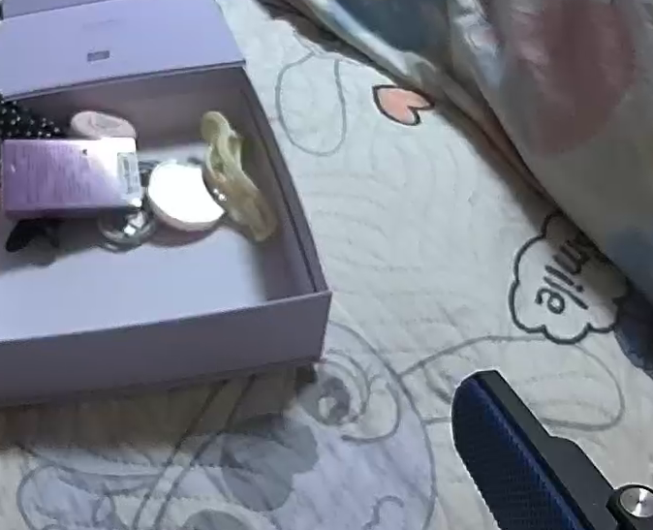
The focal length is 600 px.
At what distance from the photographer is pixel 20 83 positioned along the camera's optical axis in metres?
0.390

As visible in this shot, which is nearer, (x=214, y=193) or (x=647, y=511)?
(x=647, y=511)

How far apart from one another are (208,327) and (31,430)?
0.116 meters

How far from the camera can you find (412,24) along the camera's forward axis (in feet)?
1.725

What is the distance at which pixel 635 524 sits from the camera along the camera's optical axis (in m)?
0.073

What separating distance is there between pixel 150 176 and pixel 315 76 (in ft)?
0.620

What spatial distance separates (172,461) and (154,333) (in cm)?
7.2

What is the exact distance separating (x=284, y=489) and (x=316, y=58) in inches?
15.55

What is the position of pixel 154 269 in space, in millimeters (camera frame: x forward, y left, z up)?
(358, 106, -4)

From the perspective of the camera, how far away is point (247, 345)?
30.1cm

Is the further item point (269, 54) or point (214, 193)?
point (269, 54)

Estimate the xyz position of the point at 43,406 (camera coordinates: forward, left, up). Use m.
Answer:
(0.293, 0.150, -0.081)

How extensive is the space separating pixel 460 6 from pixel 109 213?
0.342 metres

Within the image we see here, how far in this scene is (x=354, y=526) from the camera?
289mm

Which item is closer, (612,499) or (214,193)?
(612,499)

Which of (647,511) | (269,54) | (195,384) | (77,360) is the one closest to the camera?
(647,511)

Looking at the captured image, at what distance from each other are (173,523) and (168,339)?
0.307 feet

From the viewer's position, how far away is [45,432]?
284mm

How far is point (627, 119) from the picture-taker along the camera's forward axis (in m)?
0.373

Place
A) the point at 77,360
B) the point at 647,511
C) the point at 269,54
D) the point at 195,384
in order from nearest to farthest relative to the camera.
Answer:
the point at 647,511
the point at 77,360
the point at 195,384
the point at 269,54

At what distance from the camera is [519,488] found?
93 mm

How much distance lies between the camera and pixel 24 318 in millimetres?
323

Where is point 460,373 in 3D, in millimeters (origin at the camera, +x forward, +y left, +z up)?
(355, -83, -66)
